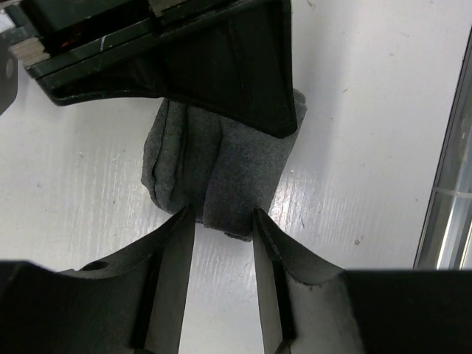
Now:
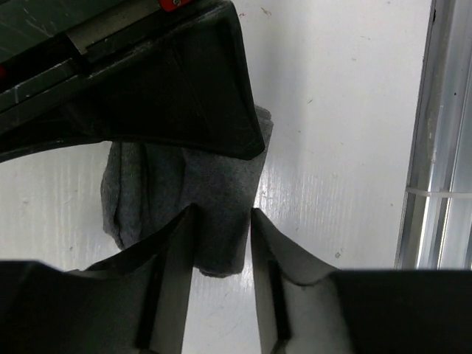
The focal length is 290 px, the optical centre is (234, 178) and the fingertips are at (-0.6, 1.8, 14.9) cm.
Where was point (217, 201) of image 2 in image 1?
[248, 169]
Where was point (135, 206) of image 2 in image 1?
[171, 164]
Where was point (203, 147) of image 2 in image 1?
[242, 119]
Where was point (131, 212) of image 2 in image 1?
[167, 169]
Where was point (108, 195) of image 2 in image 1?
[150, 150]
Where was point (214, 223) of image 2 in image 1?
[243, 189]
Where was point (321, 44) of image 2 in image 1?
[361, 38]
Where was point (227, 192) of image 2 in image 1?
[258, 162]
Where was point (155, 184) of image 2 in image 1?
[191, 148]
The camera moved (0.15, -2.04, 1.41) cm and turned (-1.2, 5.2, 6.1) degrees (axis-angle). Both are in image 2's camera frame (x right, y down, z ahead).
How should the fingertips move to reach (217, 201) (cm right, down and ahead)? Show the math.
Match in image 1: (248, 169)
Lens distortion: small
Corrected for the turn = (248, 169) rotated by (1.2, -5.2, -6.1) degrees = (220, 163)
Disparity in y = 163 - 201 = -38 px
Pixels from centre = 163 - 178 = -15 px
Depth = (focal length * move down - pixels from centre * move ahead) / disparity = (290 * (-2.04) - (-15) * 1.41) / (-38) = (-591.6 - (-21.15)) / (-38) = -570.45 / (-38) = 15.0 cm
Right of the camera = (x - centre x) * depth / focal length = (217 - 234) * 15.0 / 290 = -0.9 cm
Down from the camera = (y - centre y) * depth / focal length = (201 - 178) * 15.0 / 290 = 1.2 cm
From the fingertips = (right, down, depth) - fingertips = (-0.9, 1.2, 15.0) - (-0.6, 1.8, 14.9) = (-0.3, -0.6, 0.1) cm
Between the fingers? maybe
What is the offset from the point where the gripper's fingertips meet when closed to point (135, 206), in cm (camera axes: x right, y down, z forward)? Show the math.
Match in image 1: (171, 164)
Lens distortion: small
Corrected for the turn = (171, 164) rotated by (1.2, -5.2, -6.1) degrees = (141, 166)
Disparity in y = 166 - 206 = -40 px
Pixels from centre = 166 - 178 = -12 px
Depth = (focal length * move down - pixels from centre * move ahead) / disparity = (290 * (-2.04) - (-12) * 1.41) / (-40) = (-591.6 - (-16.92)) / (-40) = -574.68 / (-40) = 14.4 cm
Right of the camera = (x - centre x) * depth / focal length = (135 - 234) * 14.4 / 290 = -4.9 cm
Down from the camera = (y - centre y) * depth / focal length = (206 - 178) * 14.4 / 290 = 1.4 cm
From the fingertips = (right, down, depth) - fingertips = (-4.9, 1.4, 14.4) - (-0.6, 1.8, 14.9) = (-4.3, -0.4, -0.5) cm
Between the fingers? maybe
